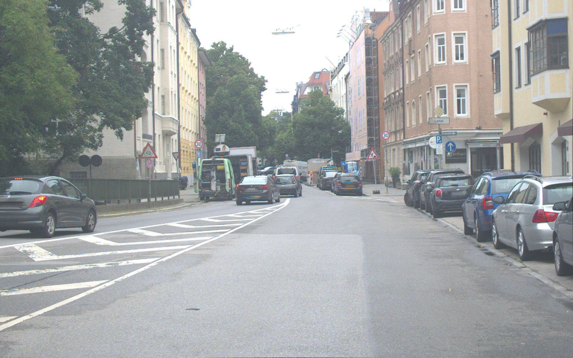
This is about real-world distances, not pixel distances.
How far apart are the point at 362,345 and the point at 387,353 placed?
340 millimetres

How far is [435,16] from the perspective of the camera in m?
72.0

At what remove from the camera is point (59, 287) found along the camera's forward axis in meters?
13.4

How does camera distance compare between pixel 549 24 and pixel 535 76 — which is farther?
pixel 535 76

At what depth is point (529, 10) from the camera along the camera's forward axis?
46.2 m

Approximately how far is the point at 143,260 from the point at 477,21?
2030 inches

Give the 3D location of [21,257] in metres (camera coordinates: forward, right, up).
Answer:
(18.54, -4.77, -1.47)

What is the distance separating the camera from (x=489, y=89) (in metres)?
66.1

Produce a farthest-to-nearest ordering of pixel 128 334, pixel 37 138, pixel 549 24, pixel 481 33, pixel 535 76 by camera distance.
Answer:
pixel 481 33 → pixel 535 76 → pixel 37 138 → pixel 549 24 → pixel 128 334

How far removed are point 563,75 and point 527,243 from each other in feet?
73.8

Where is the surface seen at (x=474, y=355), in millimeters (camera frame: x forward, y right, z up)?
(8716, 1623, -1525)

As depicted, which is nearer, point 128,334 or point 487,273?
point 128,334

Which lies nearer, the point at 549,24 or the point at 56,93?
the point at 56,93

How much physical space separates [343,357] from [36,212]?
1595 centimetres

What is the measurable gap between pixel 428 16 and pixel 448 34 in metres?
9.89

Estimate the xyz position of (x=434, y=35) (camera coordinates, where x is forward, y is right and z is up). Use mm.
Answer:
(72490, 10657, 9875)

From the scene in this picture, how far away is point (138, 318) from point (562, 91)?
30816 millimetres

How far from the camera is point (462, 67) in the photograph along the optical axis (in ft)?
216

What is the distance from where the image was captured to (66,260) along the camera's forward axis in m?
17.7

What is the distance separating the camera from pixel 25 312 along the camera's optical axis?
11.1m

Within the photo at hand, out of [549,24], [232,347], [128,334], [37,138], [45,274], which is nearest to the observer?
[232,347]

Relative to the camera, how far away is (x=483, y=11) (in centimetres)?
6593

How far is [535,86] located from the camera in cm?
4565
